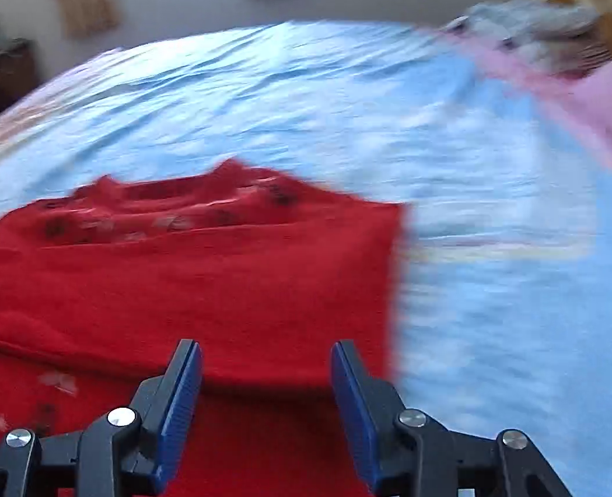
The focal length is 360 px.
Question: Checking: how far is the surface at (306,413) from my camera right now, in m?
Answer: 0.151 m

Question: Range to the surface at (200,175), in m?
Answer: 0.302 m

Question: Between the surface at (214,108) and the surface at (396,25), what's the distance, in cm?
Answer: 95.6 cm

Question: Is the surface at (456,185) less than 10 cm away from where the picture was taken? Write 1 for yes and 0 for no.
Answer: 0

